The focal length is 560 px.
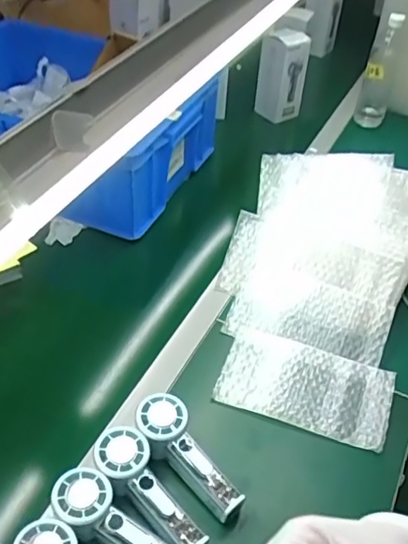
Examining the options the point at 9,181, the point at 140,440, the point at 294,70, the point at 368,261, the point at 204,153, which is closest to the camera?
the point at 9,181

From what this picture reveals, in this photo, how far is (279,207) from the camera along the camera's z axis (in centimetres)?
85.0

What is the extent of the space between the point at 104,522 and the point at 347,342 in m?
0.405

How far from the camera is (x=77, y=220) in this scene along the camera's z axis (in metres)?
0.949

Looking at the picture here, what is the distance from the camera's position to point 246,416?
26.73 inches

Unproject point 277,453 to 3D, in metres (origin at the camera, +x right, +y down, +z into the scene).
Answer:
(0.089, 0.218, 0.651)

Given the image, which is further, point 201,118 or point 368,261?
point 201,118

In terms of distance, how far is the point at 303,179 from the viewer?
0.888 m

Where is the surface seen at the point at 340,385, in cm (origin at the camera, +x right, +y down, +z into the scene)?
(17.8, 14.8, 71.2)

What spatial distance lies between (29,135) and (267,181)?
0.655 meters

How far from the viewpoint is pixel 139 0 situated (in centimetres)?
131.0

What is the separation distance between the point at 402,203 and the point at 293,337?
28.0cm

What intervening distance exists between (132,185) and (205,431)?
405 mm

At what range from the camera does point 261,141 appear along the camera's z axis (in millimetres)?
1358

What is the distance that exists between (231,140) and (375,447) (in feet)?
2.870

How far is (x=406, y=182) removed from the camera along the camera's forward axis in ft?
2.945

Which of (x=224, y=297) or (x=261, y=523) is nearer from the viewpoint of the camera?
(x=261, y=523)

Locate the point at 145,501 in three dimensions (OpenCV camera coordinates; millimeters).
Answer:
(-60, 235, 553)

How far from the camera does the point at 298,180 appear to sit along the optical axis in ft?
2.935

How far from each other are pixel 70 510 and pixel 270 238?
0.477 m

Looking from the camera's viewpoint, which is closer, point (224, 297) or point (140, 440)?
point (140, 440)

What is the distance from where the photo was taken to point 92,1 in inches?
58.04

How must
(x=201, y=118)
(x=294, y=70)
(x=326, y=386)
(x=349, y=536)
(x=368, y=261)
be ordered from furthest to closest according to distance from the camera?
(x=294, y=70), (x=201, y=118), (x=368, y=261), (x=326, y=386), (x=349, y=536)
